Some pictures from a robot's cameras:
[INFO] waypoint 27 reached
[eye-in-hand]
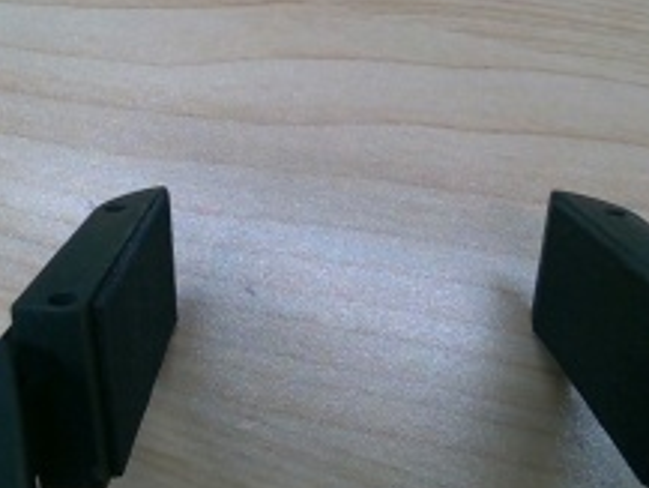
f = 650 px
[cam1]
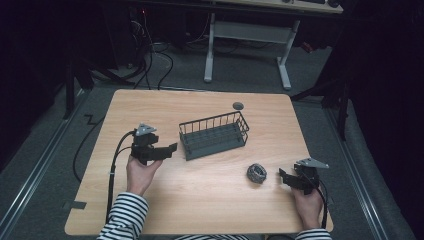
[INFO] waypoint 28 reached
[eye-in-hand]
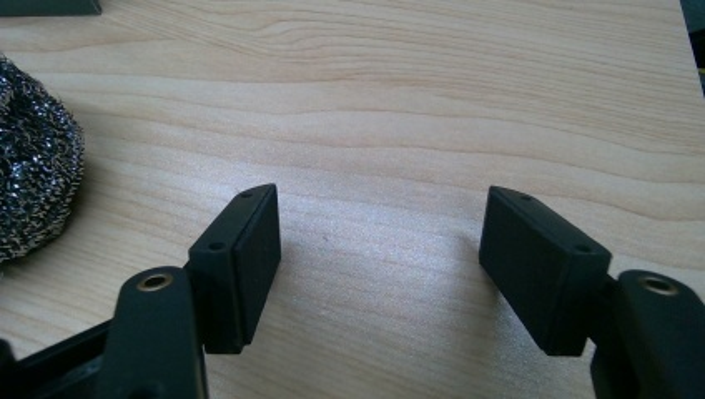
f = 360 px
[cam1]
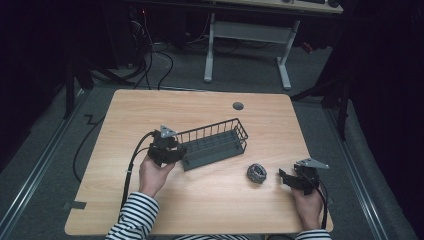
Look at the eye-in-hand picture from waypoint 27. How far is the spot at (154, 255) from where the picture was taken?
It's about 3.3 inches away.
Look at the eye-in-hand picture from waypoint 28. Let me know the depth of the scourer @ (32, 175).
Roughly 3.7 inches.
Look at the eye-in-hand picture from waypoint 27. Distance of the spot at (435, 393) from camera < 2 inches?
Nope
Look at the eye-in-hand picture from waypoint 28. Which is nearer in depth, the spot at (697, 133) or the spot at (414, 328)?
I'd say the spot at (414, 328).
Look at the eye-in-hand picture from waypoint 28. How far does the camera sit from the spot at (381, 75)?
The spot at (381, 75) sits about 5.7 inches away.
